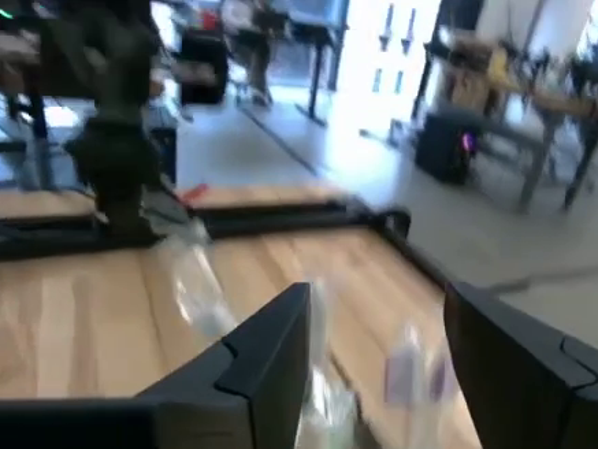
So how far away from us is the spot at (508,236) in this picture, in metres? ~2.645 metres
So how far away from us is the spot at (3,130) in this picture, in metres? ~2.607 metres
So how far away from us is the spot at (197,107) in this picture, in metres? ~0.392 metres
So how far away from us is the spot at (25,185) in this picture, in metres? ~2.272 metres
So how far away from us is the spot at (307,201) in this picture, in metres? ~0.734 metres
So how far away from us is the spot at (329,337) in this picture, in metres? ~0.471 metres
